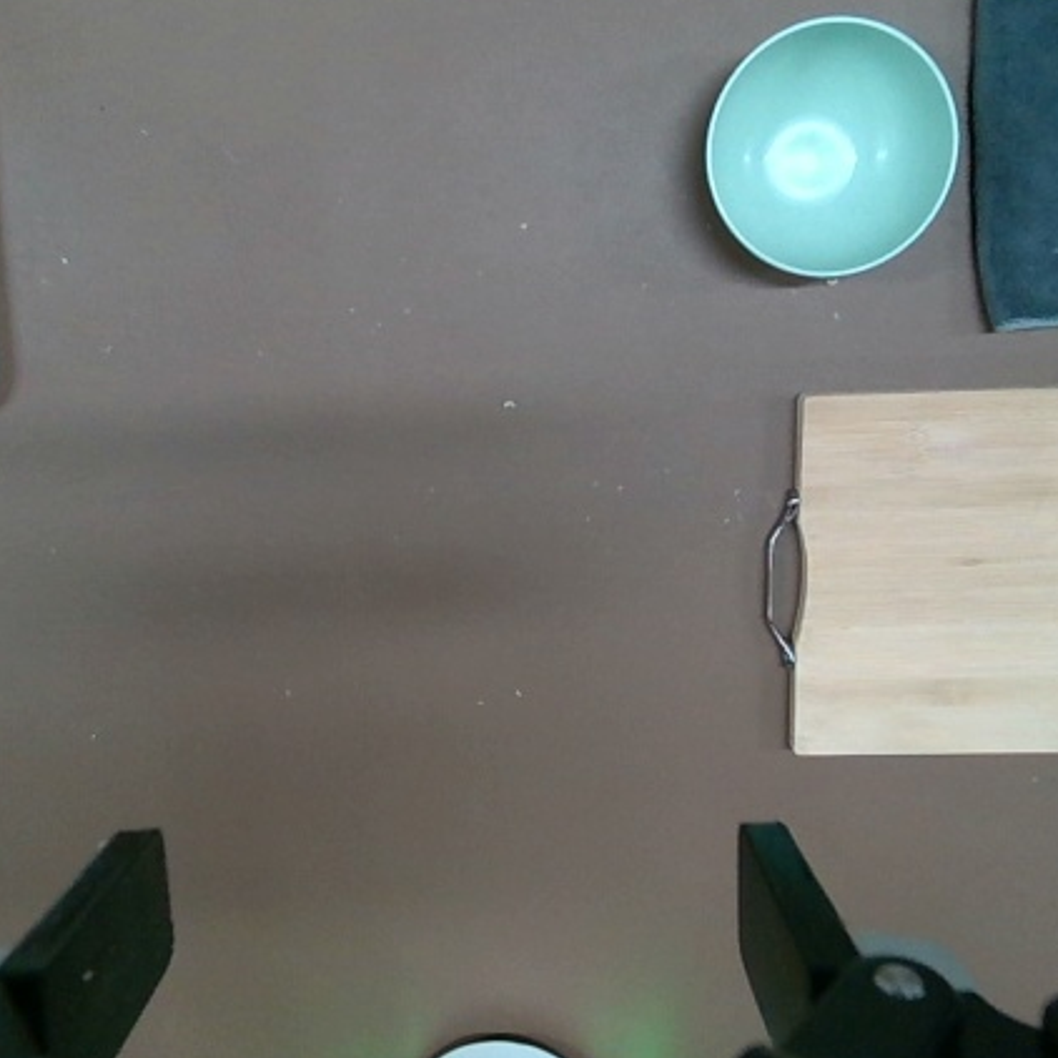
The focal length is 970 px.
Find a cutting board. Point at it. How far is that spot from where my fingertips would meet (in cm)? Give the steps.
Where the fingertips would meet: at (455, 841), depth ≈ 16.4 cm
Cutting board: at (996, 590), depth ≈ 60.9 cm
Ahead = object depth − fingertip depth = 60.9 − 16.4 = 44.5 cm
Right of the fingertips ≈ 31.2 cm
Down from the fingertips ≈ 0.5 cm
Straight-line distance = √(ahead² + right² + down²) = √(44.5² + 31.2² + 0.5²) = 54.4 cm
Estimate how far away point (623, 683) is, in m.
0.644
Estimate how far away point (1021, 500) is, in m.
0.596
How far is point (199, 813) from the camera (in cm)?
68.3
